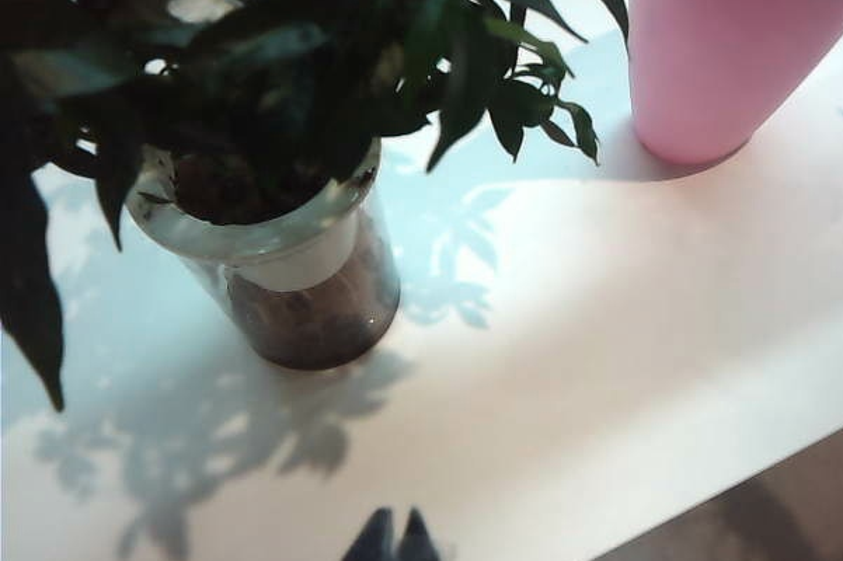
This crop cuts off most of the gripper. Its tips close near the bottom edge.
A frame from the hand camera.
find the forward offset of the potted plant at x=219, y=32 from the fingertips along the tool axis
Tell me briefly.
43 mm forward.

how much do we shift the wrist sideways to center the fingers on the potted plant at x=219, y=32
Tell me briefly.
30 mm left or so.

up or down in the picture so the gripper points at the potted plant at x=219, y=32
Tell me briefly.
Up in the wrist-cam view.

